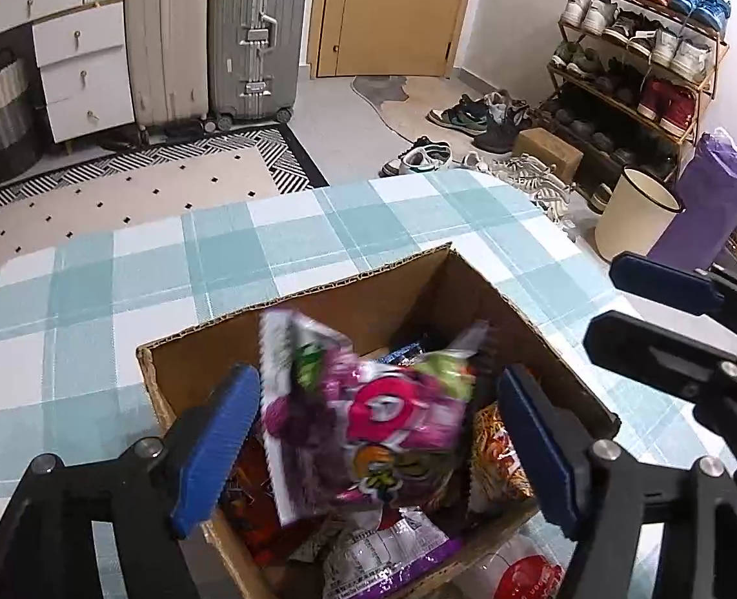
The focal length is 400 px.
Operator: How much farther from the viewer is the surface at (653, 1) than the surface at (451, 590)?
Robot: 30.1 inches
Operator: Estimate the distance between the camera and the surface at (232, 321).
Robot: 8.7 inches
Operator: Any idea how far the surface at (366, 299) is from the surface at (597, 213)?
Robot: 70.4 inches
